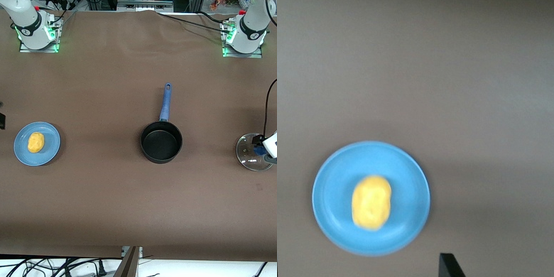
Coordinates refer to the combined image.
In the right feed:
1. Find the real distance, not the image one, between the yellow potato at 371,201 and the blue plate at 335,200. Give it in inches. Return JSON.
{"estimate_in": 3.2}
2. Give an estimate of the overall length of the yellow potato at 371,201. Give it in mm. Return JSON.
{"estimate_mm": 88}
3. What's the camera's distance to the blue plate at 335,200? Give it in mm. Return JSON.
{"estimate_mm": 479}
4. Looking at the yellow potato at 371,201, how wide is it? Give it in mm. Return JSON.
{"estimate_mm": 62}
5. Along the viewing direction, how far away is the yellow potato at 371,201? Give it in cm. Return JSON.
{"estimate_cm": 43.2}
